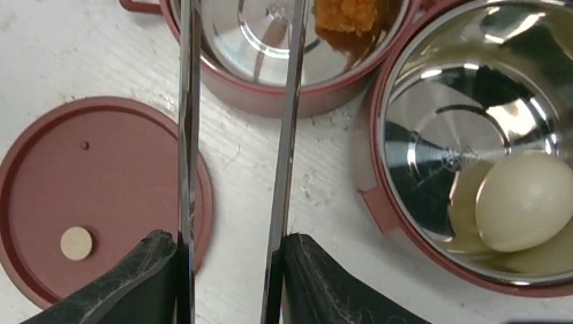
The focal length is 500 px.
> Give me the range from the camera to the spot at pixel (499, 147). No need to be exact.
About 33 centimetres from the camera.
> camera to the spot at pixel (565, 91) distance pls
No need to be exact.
Estimated at 28 centimetres.
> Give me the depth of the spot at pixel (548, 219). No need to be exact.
28 centimetres, roughly.
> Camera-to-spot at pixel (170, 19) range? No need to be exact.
About 27 centimetres.
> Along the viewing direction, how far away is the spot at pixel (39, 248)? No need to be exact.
I'd estimate 31 centimetres.
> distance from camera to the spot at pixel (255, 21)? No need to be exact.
33 centimetres or so.
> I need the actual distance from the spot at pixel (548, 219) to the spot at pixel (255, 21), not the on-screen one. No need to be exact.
~21 centimetres
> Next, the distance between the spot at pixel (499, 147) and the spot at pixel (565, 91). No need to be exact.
Somewhere around 6 centimetres.
